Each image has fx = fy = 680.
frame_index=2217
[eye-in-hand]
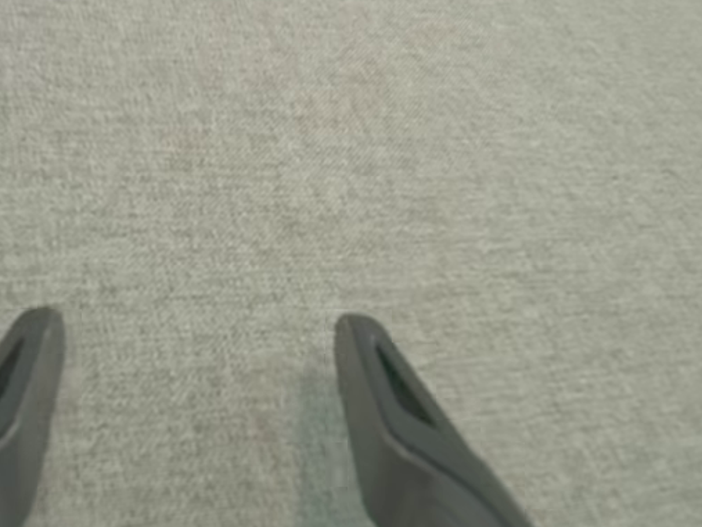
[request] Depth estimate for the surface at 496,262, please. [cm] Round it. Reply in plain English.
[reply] Looking through the camera, the surface at 496,262 is about 14 centimetres away.
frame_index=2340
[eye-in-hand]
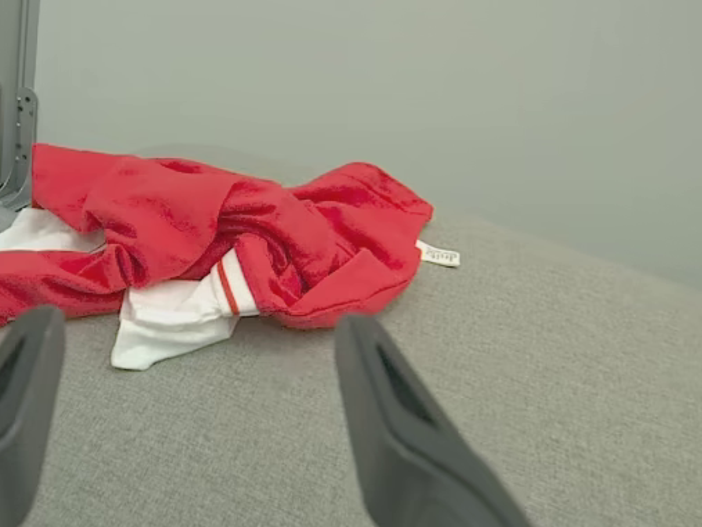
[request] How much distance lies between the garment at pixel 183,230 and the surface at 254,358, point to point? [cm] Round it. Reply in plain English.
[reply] Between the garment at pixel 183,230 and the surface at 254,358, the distance is 7 centimetres.
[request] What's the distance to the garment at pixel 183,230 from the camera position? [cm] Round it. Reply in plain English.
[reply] The range from the camera to the garment at pixel 183,230 is 34 centimetres.
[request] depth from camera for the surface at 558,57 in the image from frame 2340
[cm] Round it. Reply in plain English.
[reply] Seen from the camera, the surface at 558,57 in the image from frame 2340 lies at a depth of 82 centimetres.
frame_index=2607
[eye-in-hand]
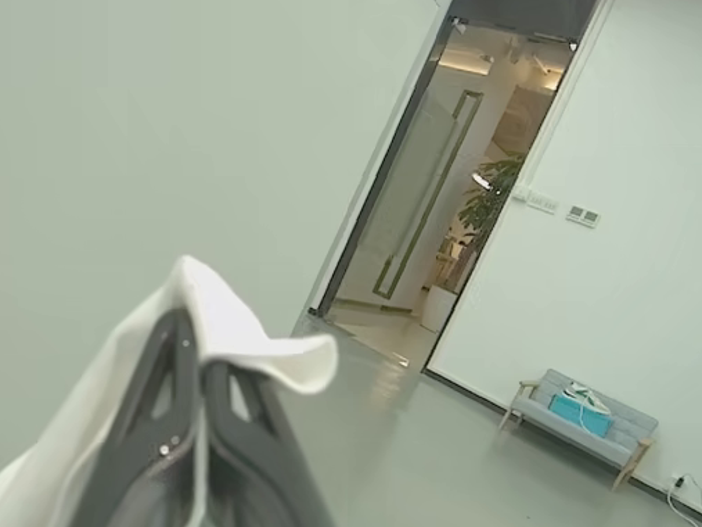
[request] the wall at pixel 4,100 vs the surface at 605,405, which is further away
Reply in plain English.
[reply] Seen from the camera, of the wall at pixel 4,100 and the surface at 605,405 the further one is the surface at 605,405.
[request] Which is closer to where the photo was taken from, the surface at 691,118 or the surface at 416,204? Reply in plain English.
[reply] Looking at the surface at 691,118 and the surface at 416,204, the camera sits closer to the surface at 691,118.
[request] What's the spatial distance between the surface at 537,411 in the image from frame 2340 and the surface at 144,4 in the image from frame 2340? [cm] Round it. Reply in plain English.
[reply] Straight-line distance, the surface at 537,411 in the image from frame 2340 to the surface at 144,4 in the image from frame 2340: 73 centimetres.
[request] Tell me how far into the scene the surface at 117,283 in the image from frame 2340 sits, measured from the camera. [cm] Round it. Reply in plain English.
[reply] The surface at 117,283 in the image from frame 2340 has a depth from the camera of 31 centimetres.
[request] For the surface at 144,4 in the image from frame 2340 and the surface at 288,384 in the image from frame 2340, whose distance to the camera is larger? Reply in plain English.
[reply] Between the surface at 288,384 in the image from frame 2340 and the surface at 144,4 in the image from frame 2340, the one that lies farther from the camera is the surface at 144,4 in the image from frame 2340.
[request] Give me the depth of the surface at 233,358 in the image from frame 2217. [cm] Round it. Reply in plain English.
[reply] The picture puts the surface at 233,358 in the image from frame 2217 at a depth of 10 centimetres.
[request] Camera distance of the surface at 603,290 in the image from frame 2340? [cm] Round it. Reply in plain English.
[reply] The estimated depth of the surface at 603,290 in the image from frame 2340 from the camera is 51 centimetres.
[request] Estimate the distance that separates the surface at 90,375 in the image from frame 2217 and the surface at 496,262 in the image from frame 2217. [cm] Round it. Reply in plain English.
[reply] From the surface at 90,375 in the image from frame 2217 to the surface at 496,262 in the image from frame 2217 it is 8 centimetres.
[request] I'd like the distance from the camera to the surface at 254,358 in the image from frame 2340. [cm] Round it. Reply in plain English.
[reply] Seen from the camera, the surface at 254,358 in the image from frame 2340 lies at a depth of 33 centimetres.
